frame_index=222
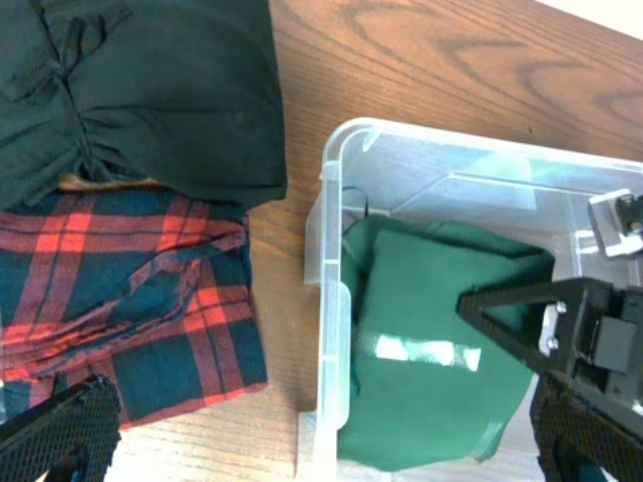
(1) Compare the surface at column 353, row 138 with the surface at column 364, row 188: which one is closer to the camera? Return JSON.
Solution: {"value": "surface at column 353, row 138"}
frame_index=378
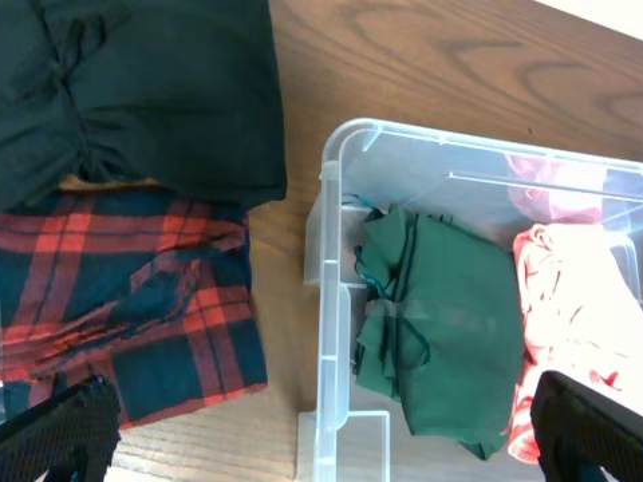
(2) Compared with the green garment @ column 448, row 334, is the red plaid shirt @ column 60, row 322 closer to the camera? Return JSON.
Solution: {"value": true}
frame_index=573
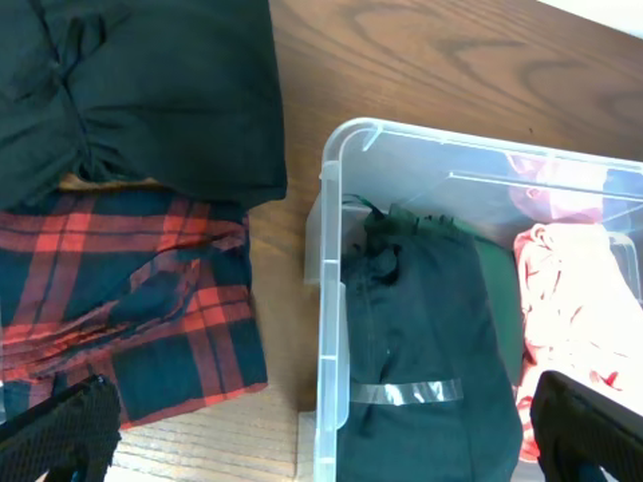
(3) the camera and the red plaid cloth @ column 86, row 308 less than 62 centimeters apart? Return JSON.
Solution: {"value": true}
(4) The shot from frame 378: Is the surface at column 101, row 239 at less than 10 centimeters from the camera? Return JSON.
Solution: {"value": false}
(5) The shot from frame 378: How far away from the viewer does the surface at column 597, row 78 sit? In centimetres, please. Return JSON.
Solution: {"value_cm": 50.1}
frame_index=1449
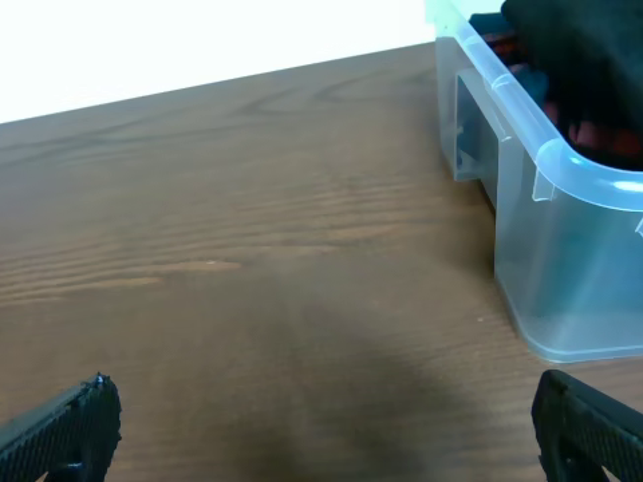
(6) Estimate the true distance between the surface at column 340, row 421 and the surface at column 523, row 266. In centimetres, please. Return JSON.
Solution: {"value_cm": 12.6}
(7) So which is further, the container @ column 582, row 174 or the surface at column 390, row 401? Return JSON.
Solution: {"value": "surface at column 390, row 401"}
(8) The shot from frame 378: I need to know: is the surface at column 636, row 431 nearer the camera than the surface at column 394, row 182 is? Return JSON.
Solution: {"value": true}
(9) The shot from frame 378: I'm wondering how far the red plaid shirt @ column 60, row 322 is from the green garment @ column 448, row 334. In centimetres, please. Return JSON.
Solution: {"value_cm": 27.0}
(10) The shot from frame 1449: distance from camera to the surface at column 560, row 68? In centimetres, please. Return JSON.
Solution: {"value_cm": 22.2}
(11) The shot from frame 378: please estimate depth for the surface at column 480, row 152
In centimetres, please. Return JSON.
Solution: {"value_cm": 28.2}
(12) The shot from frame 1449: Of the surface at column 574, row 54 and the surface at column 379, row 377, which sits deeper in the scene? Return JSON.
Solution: {"value": "surface at column 379, row 377"}
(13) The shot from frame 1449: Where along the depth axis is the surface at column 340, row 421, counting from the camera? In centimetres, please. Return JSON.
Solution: {"value_cm": 23.3}
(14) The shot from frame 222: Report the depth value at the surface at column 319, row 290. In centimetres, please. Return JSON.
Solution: {"value_cm": 37.2}
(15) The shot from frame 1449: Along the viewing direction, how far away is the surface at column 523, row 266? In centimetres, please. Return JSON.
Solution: {"value_cm": 22.7}
